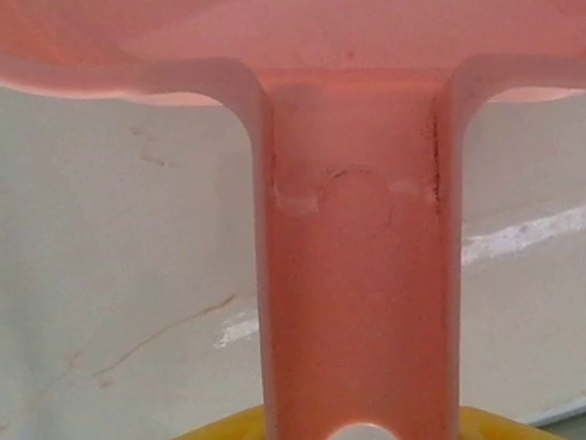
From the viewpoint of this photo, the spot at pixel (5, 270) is 14.0 cm away.
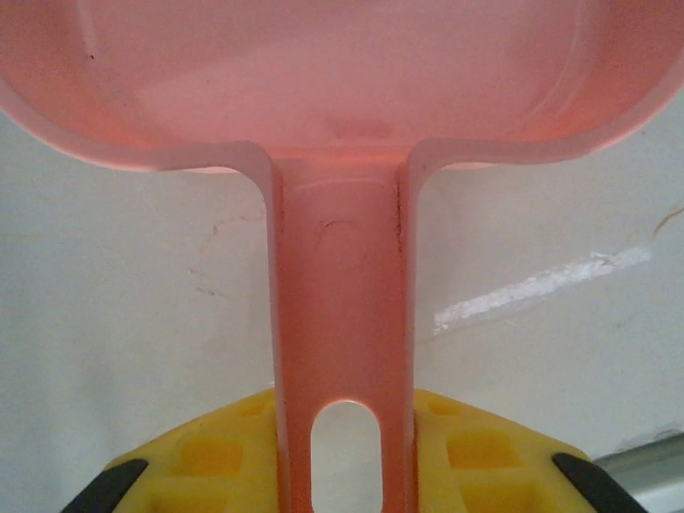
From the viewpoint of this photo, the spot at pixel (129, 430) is 12.4 cm away.
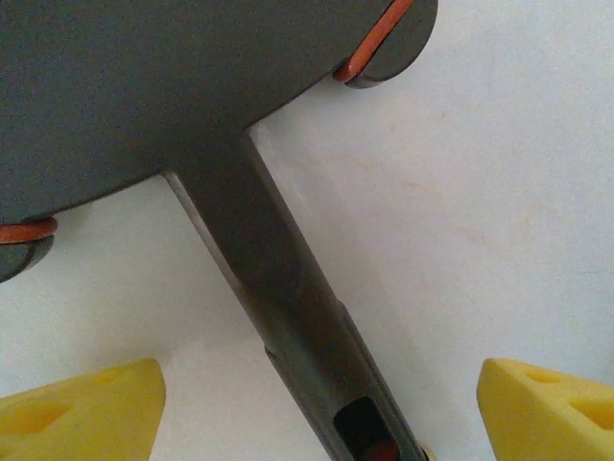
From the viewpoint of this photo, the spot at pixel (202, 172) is 7.5 cm away.
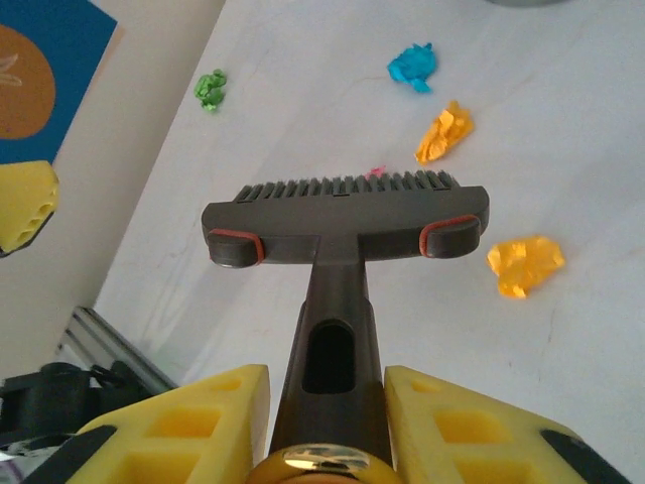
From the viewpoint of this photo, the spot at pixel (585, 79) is 30.2 cm away.
